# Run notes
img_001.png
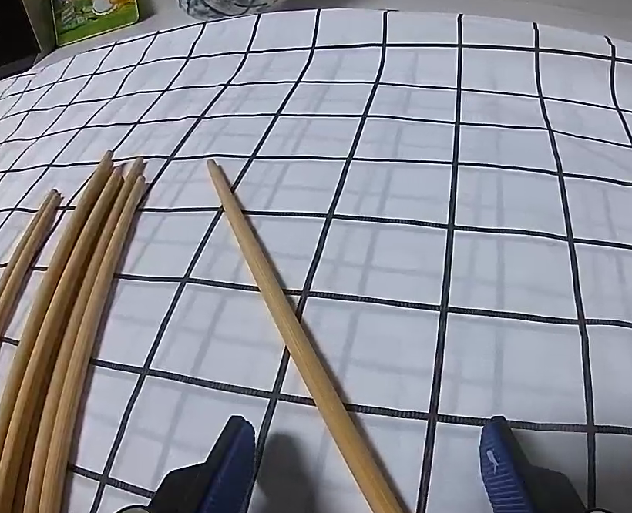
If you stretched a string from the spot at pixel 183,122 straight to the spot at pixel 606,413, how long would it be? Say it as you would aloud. Ten inches.
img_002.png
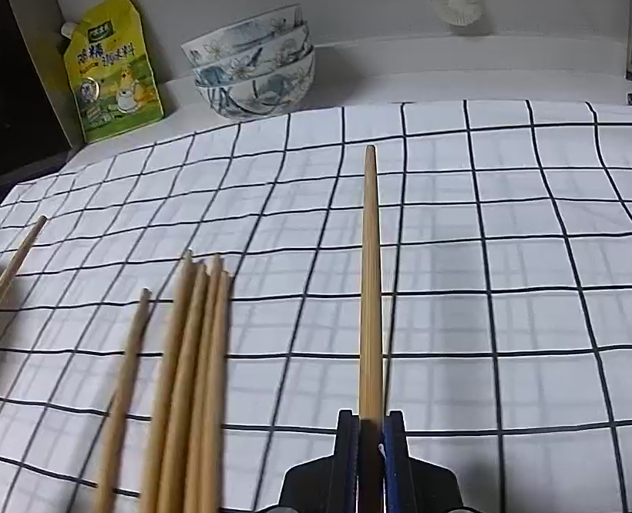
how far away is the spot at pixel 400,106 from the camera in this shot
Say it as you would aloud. Thirteen inches.
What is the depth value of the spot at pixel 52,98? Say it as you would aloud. Twenty inches.
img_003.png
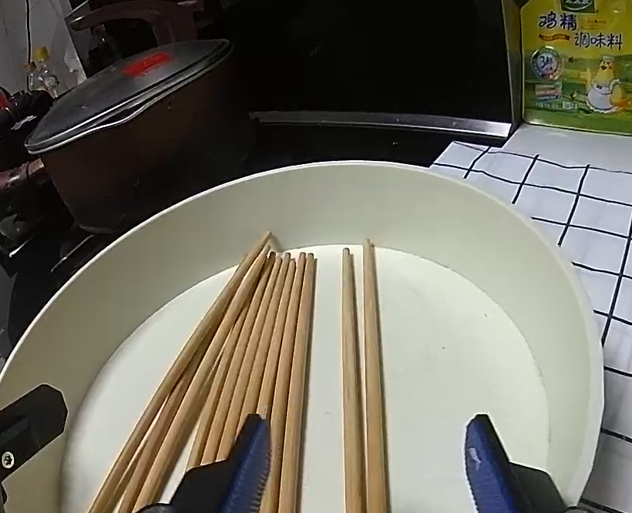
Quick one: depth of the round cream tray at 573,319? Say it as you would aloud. Six inches.
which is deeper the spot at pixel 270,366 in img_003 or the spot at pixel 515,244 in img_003 The spot at pixel 270,366 in img_003.
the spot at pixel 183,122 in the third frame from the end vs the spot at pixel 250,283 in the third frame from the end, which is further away The spot at pixel 183,122 in the third frame from the end.
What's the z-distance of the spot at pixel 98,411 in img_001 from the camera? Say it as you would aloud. Six inches.
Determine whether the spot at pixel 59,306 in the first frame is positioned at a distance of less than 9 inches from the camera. Yes.
